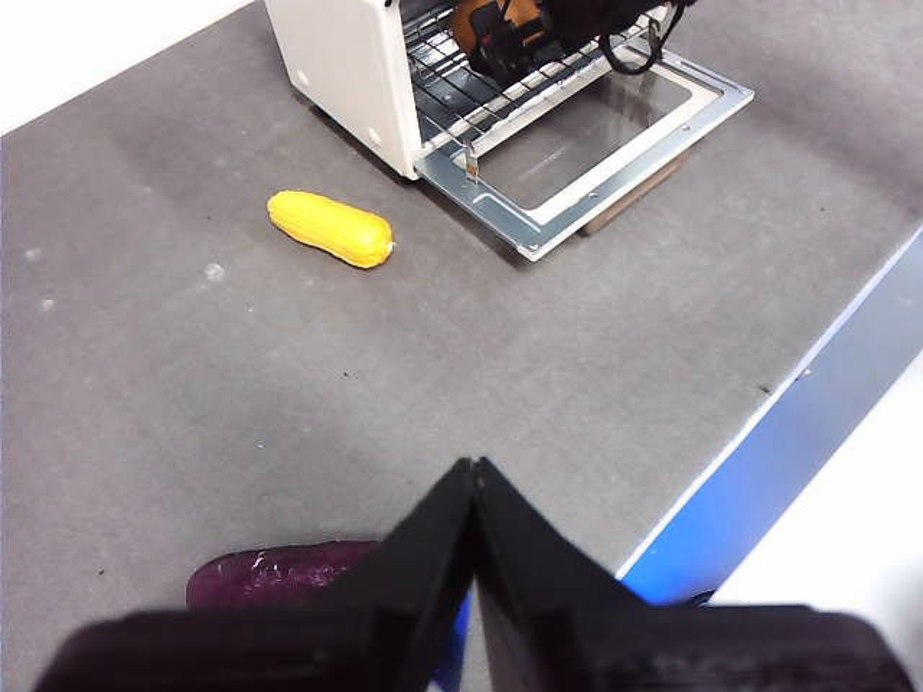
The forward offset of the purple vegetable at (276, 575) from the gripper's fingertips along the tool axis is 22.6 centimeters.
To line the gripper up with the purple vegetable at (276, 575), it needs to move 12.2 centimeters left.
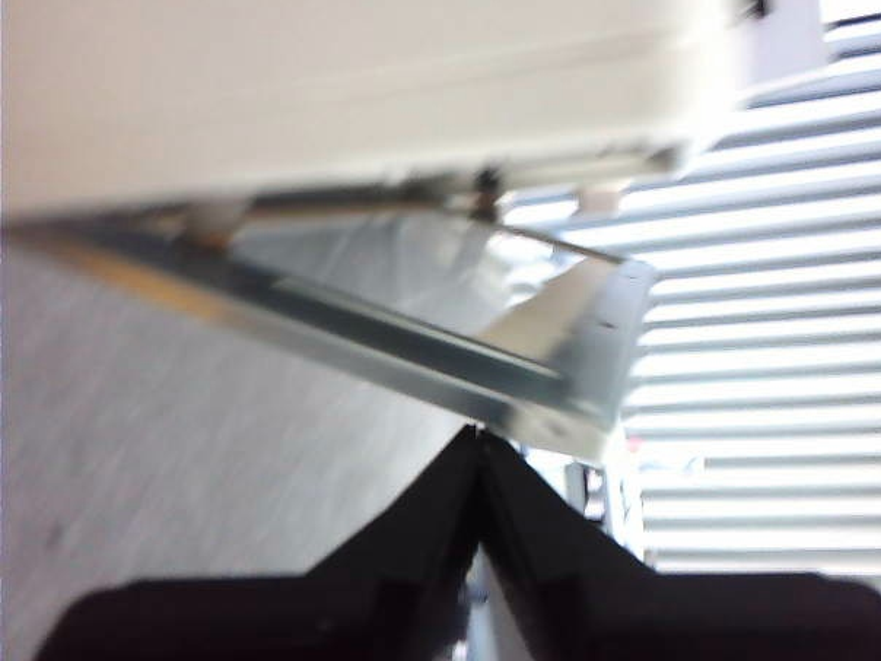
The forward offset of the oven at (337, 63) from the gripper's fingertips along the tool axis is 1.2 centimeters.
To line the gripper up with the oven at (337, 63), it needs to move 2.4 centimeters left.
